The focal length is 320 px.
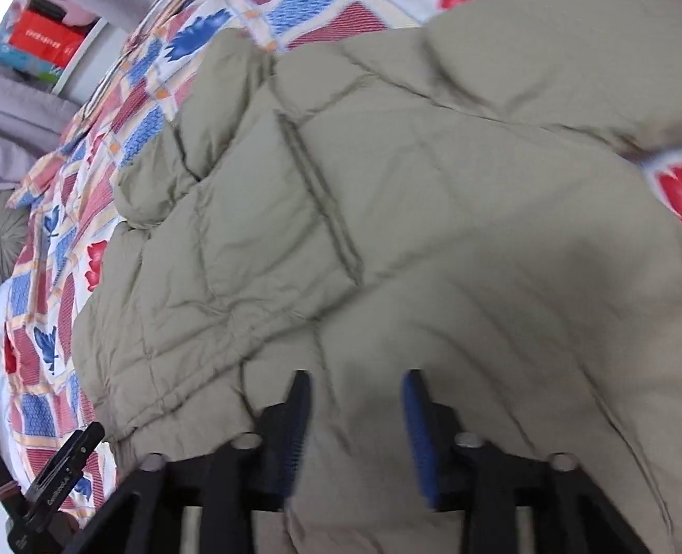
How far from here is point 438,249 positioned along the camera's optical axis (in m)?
0.139

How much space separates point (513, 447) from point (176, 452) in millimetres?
235

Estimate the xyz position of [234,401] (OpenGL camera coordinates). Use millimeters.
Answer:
(-68, -77, -185)

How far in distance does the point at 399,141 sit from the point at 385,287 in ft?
0.263

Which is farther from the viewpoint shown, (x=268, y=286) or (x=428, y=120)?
(x=268, y=286)

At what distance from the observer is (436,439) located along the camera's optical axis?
0.251 ft

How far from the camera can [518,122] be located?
0.125 metres

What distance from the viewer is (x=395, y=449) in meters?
0.129

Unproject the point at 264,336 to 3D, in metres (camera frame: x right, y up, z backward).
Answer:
(-0.046, -0.035, -0.186)

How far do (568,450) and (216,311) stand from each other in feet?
0.715

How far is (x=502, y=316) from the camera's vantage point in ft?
0.390

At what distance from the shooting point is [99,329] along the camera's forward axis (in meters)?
0.276

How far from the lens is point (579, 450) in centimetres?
9.1

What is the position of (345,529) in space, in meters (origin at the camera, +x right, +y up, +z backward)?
(0.001, -0.127, -0.126)

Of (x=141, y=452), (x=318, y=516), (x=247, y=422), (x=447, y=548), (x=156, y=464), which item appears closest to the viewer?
(x=156, y=464)

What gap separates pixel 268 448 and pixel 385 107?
179 mm

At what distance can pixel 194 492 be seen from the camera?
0.206 feet

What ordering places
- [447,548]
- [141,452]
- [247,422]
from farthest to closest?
[141,452]
[247,422]
[447,548]

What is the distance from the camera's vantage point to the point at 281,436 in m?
0.081

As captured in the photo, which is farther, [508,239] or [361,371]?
[361,371]

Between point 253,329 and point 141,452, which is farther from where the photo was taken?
point 141,452

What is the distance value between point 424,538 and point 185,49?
1.965 ft

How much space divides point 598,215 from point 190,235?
24.9 cm
